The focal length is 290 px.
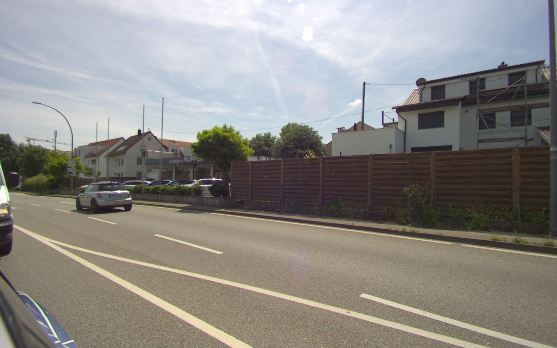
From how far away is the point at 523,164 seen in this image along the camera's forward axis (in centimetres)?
713

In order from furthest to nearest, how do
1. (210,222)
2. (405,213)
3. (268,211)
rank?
(268,211)
(210,222)
(405,213)

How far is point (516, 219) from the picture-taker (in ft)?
23.2

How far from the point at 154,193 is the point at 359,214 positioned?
15.1 metres

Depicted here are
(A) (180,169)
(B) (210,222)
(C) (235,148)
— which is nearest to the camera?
(B) (210,222)

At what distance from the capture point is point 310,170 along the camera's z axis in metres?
11.2

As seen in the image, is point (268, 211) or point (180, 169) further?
point (180, 169)

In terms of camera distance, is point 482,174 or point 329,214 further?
point 329,214

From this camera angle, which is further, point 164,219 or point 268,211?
point 268,211

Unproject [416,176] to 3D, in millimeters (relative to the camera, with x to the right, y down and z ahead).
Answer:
(4290, 109, 8730)

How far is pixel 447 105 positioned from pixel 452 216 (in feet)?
50.2

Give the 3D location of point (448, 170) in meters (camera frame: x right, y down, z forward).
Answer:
(4.94, -0.07, 8.19)

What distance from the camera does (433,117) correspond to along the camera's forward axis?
2122cm

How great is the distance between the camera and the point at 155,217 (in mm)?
11429

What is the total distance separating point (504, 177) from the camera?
735 cm

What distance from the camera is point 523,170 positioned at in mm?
7132

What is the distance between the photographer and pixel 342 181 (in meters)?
10.3

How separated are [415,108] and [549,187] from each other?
15800 millimetres

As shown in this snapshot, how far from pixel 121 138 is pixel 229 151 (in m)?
72.7

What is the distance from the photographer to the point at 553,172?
6818 millimetres

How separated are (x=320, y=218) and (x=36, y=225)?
9.77 metres

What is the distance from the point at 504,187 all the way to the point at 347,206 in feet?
14.3

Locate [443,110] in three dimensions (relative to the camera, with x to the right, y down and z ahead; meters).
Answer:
(12.16, -4.39, 20.83)
